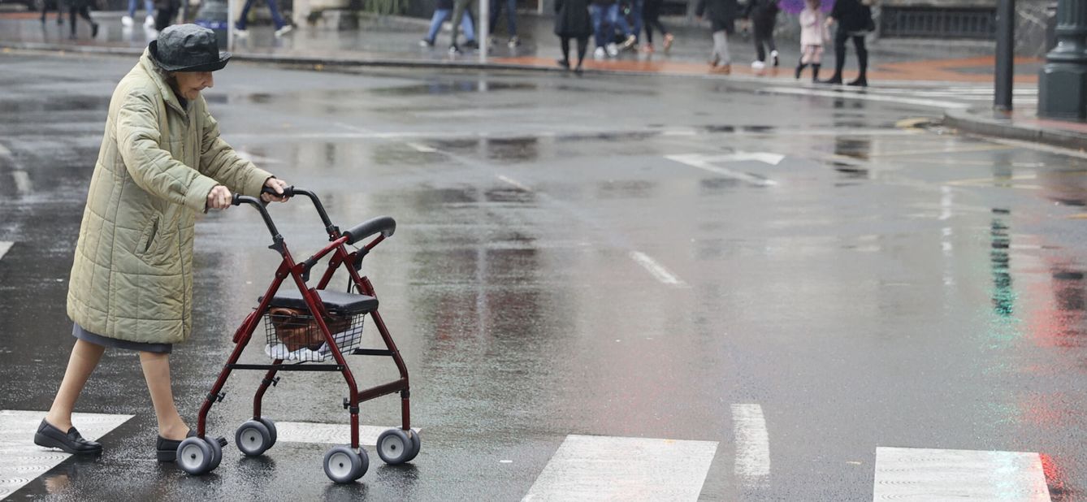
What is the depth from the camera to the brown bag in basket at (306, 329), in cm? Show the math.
Edge pixels: (271, 319), (351, 324)
Actual size across the view ≈ 29.0 cm
Apparent size = √((351 - 271)² + (324 - 319)²) = 80 px
Focal length ≈ 1720 px
Distance = focal length · actual size / apparent size = 1720 · 29.0 / 80 = 623.5 cm
